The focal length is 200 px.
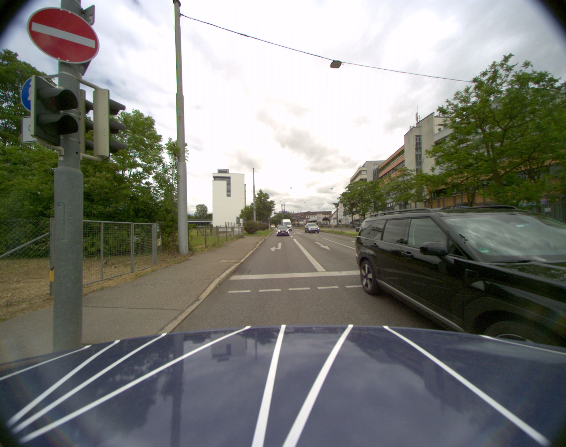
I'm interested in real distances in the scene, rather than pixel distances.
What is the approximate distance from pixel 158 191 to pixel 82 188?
2.42 m

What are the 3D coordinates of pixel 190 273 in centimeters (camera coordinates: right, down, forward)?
(-313, 158, 662)

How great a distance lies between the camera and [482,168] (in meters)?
8.56

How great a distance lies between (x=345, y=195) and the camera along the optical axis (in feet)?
185

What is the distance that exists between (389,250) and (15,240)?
11.4 metres

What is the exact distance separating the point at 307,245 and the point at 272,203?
2778cm

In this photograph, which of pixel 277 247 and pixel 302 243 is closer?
pixel 277 247

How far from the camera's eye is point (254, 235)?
26678 millimetres

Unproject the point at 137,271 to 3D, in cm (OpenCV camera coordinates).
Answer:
(-490, 154, 666)

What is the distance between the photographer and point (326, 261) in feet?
29.4

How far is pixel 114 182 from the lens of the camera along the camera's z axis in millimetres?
7904

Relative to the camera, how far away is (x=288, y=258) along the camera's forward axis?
32.3 ft

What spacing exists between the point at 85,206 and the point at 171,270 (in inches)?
169

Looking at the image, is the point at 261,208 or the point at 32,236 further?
the point at 261,208

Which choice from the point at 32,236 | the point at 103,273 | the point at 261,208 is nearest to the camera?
the point at 103,273

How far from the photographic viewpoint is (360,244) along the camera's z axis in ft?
15.3

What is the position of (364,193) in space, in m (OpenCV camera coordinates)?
(19.90, -7.91, 49.05)

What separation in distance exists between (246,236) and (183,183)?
1785cm

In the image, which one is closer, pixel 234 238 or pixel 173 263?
pixel 173 263

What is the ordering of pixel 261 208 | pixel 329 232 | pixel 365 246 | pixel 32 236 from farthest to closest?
pixel 261 208 > pixel 329 232 > pixel 32 236 > pixel 365 246

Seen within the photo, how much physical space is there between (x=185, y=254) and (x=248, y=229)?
18707mm

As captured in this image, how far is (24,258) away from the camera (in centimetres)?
761

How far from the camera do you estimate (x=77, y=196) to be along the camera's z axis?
728 centimetres
